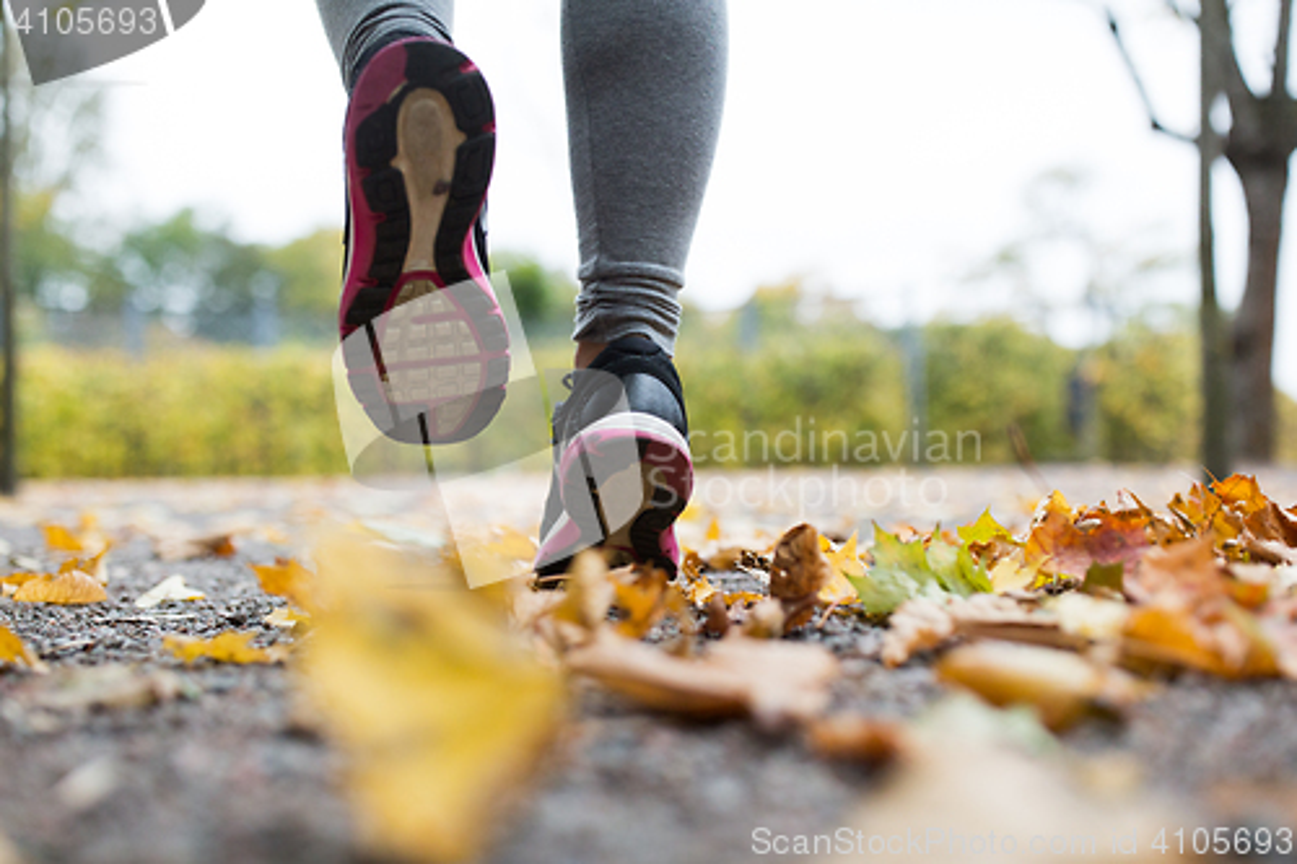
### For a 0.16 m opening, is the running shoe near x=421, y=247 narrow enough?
Yes.

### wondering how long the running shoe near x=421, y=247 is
Approximately 25.0 cm.

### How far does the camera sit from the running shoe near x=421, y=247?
Approximately 68.3 cm.

